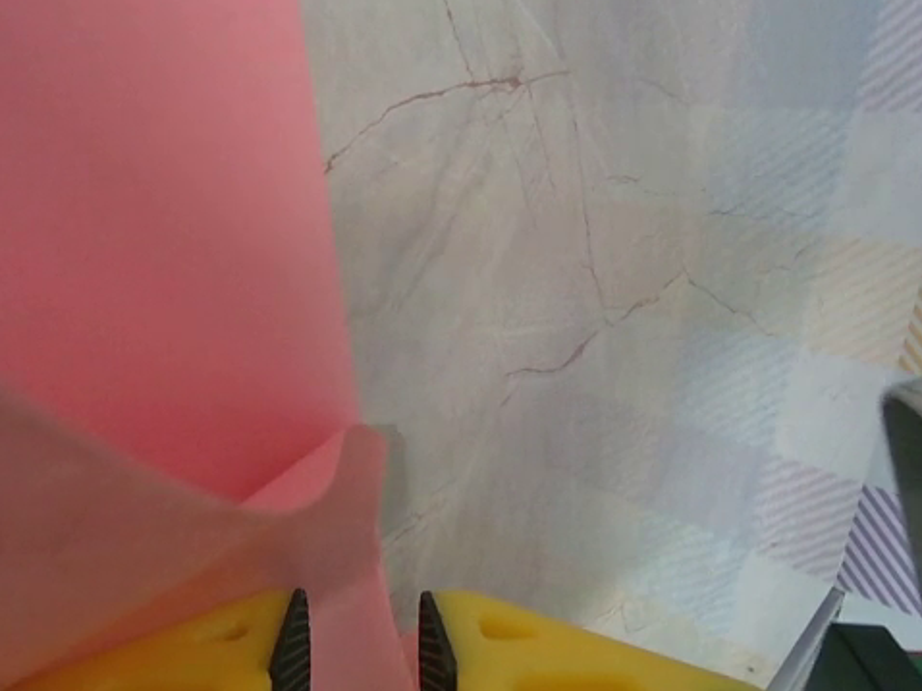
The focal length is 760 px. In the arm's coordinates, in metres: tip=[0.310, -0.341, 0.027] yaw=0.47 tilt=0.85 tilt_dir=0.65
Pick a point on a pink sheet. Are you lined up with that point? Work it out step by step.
Pink sheet: pixel (33, 145)
Where the gripper would land if it went straight down: (317, 602)
Error right in the image ≈ -0.029 m
Error up in the image ≈ 0.058 m
Image right, in the arm's axes = (cos(yaw), sin(yaw)) = (cos(0.47), sin(0.47)) = (0.892, 0.453)
Image up, in the arm's axes = (-sin(yaw), cos(yaw)) = (-0.453, 0.892)
Move = error right * image right + error up * image up = -0.029 * (0.892, 0.453) + 0.058 * (-0.453, 0.892) = (-0.052, 0.039) m
Target = tip + move = (0.310, -0.341) + (-0.052, 0.039) = (0.258, -0.302) m
Length of the move = sqrt((-0.052)^2 + 0.039^2) = 0.065 m
Lined up (within 0.02 m)? 0.065 >= 0.02, so no
